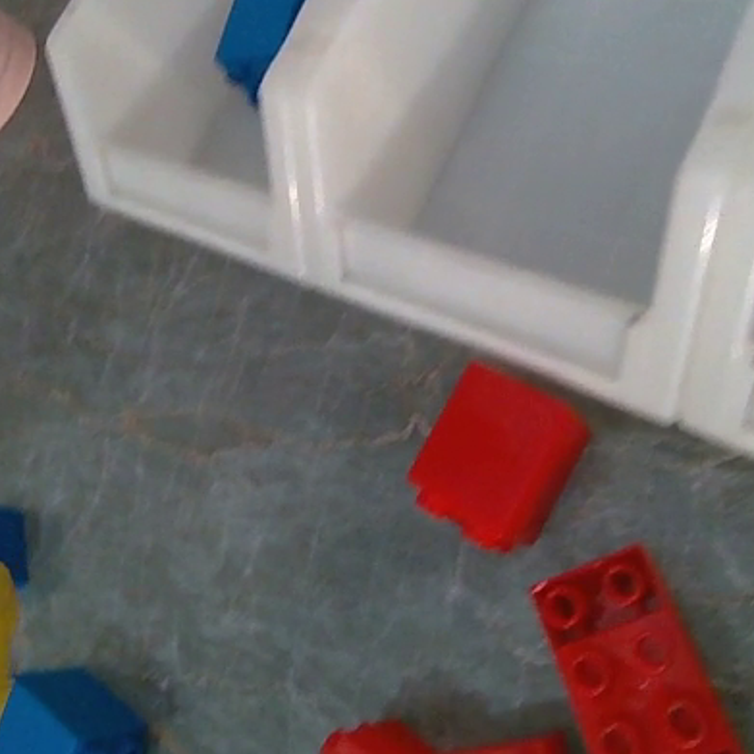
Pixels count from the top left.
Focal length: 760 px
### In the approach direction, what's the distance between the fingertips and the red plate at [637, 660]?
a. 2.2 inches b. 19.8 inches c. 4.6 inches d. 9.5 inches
a.

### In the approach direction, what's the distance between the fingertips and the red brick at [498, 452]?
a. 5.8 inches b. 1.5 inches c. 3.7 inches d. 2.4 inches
c.

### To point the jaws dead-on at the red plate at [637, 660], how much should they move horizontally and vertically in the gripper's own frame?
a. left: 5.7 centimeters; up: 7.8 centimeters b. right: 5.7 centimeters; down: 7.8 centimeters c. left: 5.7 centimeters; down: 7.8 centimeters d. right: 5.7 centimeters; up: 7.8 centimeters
b.

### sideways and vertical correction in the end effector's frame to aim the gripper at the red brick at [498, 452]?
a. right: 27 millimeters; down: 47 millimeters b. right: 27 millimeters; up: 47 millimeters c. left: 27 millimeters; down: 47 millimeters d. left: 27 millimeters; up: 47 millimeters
a.

